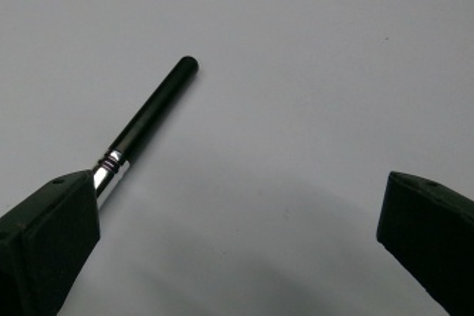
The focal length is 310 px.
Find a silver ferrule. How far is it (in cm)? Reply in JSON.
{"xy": [111, 167], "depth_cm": 13.1}
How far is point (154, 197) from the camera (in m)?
0.138
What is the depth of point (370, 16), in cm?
22.0
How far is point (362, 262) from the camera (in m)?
0.127
